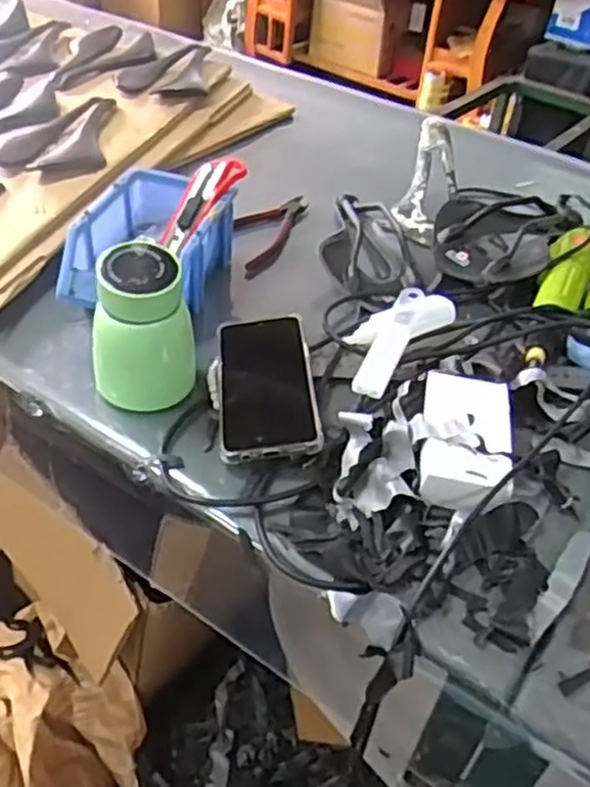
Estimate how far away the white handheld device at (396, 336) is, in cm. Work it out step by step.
Opposite edges: (445, 297), (353, 392)
Physical span across the line of sight: about 11.7 cm
Span in the image = sqrt((445 - 353)^2 + (392 - 297)^2) = 132 px
Focal length: about 750 px
Depth = focal length * physical span / span in the image = 750 * 11.7 / 132 = 66.5 cm
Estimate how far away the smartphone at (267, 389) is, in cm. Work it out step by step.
Opposite edges: (249, 321), (274, 457)
Physical span across the line of sight: about 11.3 cm
Span in the image = sqrt((274 - 249)^2 + (457 - 321)^2) = 138 px
Depth = focal length * physical span / span in the image = 750 * 11.3 / 138 = 61.4 cm
